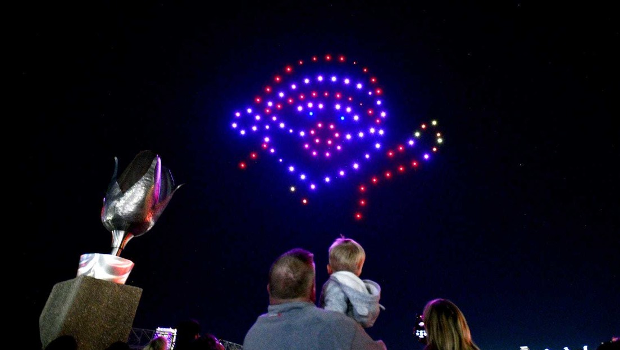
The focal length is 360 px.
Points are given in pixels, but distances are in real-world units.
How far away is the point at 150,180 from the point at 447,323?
2015 millimetres

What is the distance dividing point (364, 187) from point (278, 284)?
545cm

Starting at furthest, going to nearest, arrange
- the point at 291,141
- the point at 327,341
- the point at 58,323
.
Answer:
the point at 291,141, the point at 58,323, the point at 327,341

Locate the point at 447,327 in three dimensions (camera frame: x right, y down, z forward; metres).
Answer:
(0.80, 0.88, 2.11)

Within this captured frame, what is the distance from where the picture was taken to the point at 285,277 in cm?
161

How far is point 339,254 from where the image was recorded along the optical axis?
2275 millimetres

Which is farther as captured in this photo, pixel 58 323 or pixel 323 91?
pixel 323 91

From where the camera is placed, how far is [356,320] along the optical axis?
199 cm

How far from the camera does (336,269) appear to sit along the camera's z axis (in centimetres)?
229

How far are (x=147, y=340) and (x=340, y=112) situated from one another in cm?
917

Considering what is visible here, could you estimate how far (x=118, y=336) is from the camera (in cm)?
208

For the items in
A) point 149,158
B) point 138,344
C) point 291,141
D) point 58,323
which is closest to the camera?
point 58,323

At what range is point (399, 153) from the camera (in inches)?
267

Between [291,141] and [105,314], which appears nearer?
[105,314]

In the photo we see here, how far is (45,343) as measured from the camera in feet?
6.63

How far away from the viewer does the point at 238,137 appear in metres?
6.77

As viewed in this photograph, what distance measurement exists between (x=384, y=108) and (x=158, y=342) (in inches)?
208

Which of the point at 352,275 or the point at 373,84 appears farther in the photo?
the point at 373,84

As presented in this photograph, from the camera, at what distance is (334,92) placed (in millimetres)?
6387

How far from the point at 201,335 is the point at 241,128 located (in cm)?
436

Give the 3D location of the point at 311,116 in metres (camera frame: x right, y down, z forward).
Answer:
(0.02, -1.01, 6.28)

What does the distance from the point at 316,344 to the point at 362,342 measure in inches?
7.5

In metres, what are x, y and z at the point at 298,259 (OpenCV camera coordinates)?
(-0.05, 0.38, 1.66)
